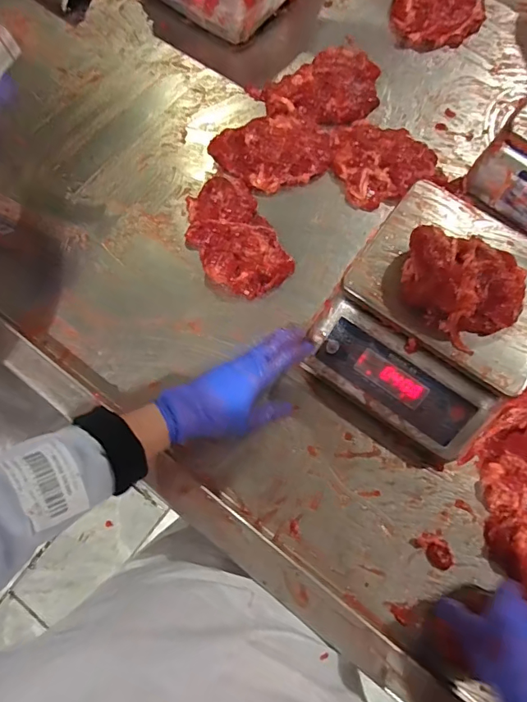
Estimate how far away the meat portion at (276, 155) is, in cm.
70.2
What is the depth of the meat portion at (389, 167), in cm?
70.4
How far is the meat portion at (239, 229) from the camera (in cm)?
64.6
